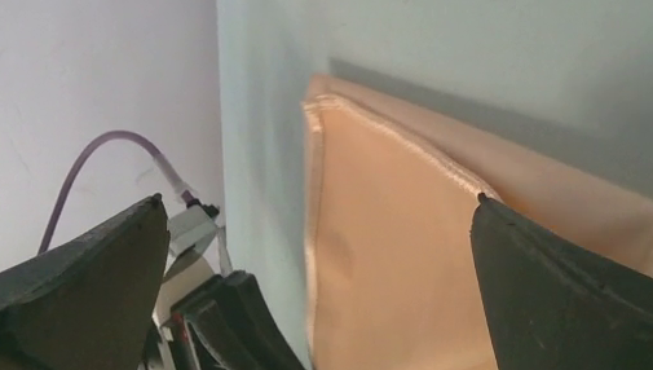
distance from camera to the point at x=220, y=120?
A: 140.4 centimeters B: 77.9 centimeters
B
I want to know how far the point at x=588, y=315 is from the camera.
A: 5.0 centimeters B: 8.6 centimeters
B
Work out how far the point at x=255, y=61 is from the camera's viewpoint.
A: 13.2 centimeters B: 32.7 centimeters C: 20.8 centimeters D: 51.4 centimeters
D
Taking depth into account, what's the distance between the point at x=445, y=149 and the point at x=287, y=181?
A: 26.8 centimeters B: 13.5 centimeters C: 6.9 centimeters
A
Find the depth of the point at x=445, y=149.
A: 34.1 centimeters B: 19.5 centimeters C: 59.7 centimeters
B
